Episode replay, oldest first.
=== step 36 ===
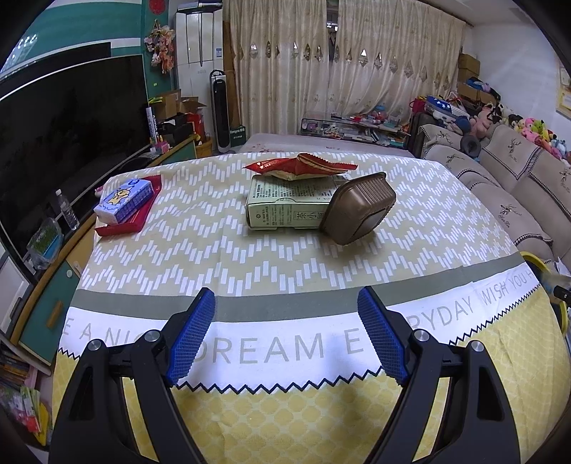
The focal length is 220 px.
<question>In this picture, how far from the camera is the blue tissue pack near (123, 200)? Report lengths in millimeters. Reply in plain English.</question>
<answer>Somewhere near 210 mm.</answer>
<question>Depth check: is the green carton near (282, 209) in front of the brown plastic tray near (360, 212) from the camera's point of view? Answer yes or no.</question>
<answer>No</answer>
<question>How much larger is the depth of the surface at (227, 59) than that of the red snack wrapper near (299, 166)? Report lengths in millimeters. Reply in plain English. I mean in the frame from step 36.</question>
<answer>Around 1593 mm, I think.</answer>
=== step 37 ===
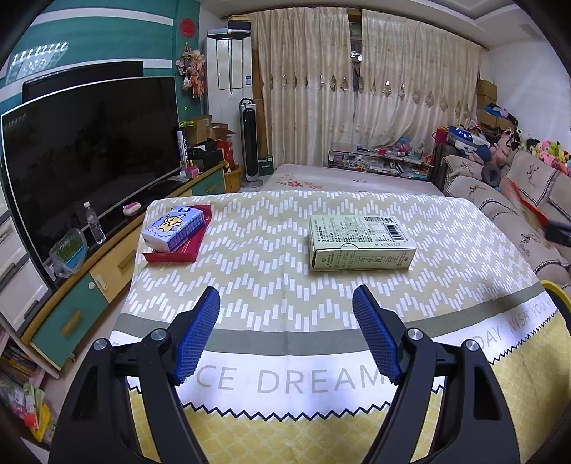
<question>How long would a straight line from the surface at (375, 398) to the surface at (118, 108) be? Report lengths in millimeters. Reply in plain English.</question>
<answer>Straight line: 1660 mm.</answer>
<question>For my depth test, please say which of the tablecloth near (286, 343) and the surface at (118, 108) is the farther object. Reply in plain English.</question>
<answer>The more distant is the surface at (118, 108).</answer>
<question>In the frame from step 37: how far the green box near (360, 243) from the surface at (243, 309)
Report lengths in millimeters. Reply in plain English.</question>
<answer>It's about 129 mm.</answer>
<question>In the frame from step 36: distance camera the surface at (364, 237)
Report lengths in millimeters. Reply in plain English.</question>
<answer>The surface at (364, 237) sits about 211 mm away.</answer>
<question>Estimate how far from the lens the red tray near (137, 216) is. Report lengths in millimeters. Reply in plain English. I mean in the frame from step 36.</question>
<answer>Close to 228 mm.</answer>
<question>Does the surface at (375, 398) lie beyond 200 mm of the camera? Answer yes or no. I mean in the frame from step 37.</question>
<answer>No</answer>
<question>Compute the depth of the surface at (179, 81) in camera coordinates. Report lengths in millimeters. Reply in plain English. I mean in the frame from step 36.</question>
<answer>I'd estimate 1638 mm.</answer>
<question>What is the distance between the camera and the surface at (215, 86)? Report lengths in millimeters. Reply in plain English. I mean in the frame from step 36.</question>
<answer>Approximately 1673 mm.</answer>
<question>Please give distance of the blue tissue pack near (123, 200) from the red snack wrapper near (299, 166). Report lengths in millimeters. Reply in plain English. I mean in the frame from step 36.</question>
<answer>They're about 209 mm apart.</answer>
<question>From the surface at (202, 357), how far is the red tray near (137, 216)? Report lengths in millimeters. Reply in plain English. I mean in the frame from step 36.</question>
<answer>Close to 195 mm.</answer>
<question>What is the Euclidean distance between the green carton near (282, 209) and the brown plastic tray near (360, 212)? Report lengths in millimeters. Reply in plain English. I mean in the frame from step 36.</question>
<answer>Just about 71 mm.</answer>
